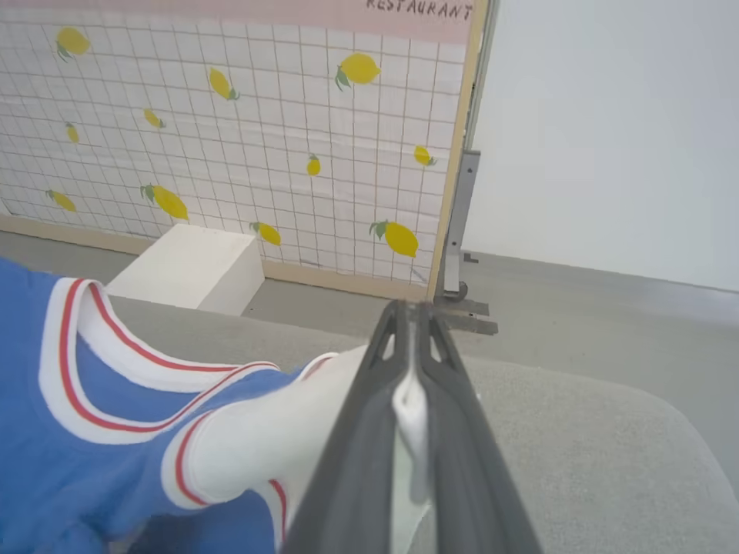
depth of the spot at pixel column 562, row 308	1.019m.
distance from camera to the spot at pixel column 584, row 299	1.043m.
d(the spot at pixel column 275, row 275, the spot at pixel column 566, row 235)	0.807m.
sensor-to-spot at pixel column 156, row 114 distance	0.830m.
